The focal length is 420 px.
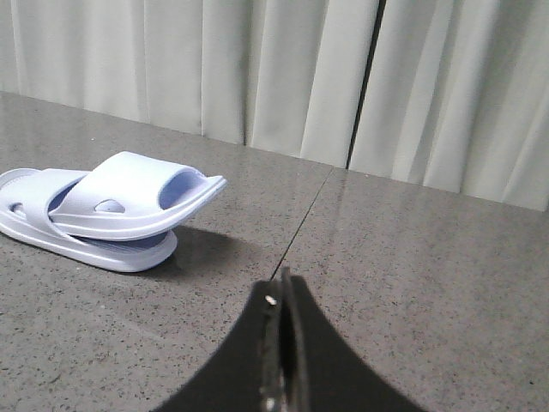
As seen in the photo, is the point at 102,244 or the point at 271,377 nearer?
the point at 271,377

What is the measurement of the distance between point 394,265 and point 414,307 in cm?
7.3

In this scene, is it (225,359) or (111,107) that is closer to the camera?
(225,359)

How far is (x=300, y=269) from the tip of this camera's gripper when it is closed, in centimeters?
34.3

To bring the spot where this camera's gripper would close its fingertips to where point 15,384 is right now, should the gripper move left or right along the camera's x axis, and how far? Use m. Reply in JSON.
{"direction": "left", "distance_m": 0.179}

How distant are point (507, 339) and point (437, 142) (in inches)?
15.07

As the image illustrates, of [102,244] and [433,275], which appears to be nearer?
[102,244]

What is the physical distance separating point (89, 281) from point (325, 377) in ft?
1.245

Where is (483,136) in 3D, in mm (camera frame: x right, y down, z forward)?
(342, -96, 689)

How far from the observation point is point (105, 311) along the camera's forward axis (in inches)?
14.41

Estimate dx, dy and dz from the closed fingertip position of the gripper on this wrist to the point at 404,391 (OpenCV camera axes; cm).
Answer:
(9.9, 11.8, 21.0)

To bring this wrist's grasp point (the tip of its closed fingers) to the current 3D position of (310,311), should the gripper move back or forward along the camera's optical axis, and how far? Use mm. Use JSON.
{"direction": "back", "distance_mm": 24}

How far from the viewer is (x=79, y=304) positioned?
370mm

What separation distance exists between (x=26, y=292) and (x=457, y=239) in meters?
0.499

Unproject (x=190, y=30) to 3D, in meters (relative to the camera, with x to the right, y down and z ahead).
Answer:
(-0.146, -0.294, 0.756)

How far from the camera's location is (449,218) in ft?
2.036

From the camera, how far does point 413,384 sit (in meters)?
0.335

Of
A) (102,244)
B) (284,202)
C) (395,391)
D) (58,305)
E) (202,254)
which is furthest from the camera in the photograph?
(284,202)

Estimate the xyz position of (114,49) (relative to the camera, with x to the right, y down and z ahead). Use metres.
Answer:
(-0.302, -0.281, 0.816)

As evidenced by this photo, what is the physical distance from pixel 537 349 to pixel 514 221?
29.8 centimetres

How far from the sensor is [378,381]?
68mm

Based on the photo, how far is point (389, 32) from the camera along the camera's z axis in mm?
655

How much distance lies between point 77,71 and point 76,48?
46 mm

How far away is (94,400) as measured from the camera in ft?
0.948

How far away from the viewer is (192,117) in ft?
2.693

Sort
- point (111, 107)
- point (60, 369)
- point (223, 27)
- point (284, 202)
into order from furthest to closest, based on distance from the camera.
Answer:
point (111, 107) > point (223, 27) > point (284, 202) > point (60, 369)

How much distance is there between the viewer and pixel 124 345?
0.334m
